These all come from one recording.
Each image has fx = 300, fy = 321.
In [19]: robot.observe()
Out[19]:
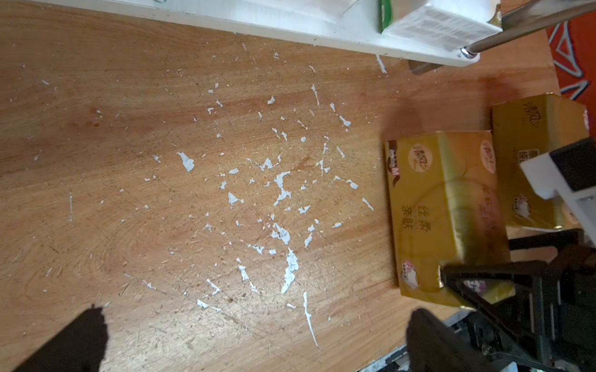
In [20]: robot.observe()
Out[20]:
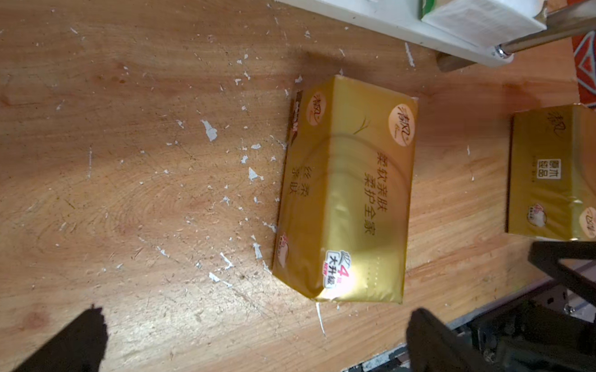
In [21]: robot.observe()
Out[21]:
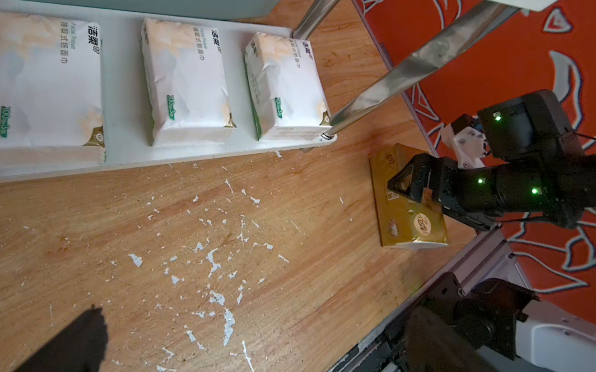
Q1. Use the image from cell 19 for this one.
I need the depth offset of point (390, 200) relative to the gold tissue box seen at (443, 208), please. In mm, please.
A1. 53 millimetres.

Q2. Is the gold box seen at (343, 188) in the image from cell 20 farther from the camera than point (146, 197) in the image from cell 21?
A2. No.

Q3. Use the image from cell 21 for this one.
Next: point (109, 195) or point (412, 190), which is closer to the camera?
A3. Point (109, 195).

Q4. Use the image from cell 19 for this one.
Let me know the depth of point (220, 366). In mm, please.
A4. 268 millimetres.

